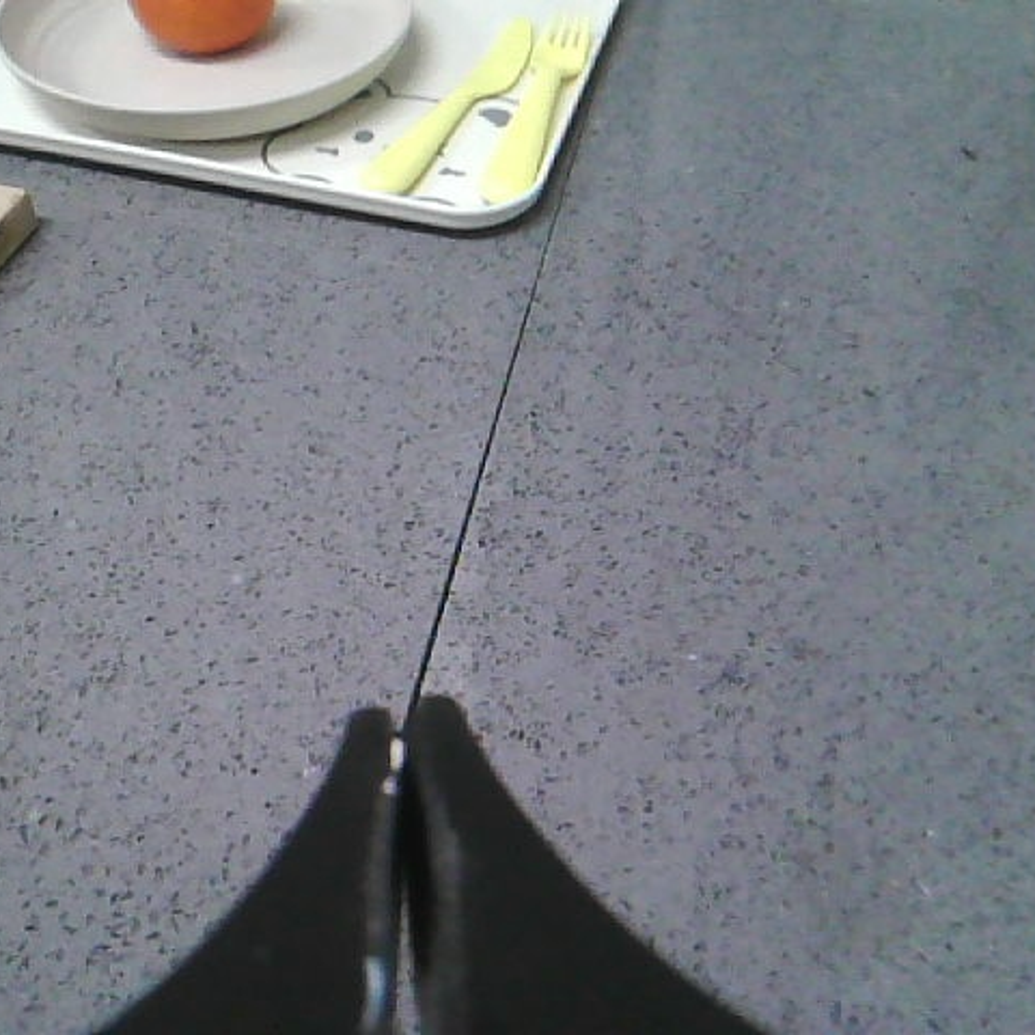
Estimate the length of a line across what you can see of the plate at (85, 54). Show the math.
True size ≈ 17.0 cm
Edges: (11, 70), (380, 70)
Size in the image = 380 - 11 = 369 px
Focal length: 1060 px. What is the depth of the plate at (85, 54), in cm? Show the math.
Distance = focal length * true size / size in the image = 1060 * 17.0 / 369 = 48.8 cm
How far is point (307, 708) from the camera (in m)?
0.29
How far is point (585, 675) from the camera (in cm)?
30.1
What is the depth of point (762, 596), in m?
0.32
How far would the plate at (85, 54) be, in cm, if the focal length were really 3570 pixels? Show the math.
Distance = focal length * true size / size in the image = 3570 * 17.0 / 369 = 164.5 cm
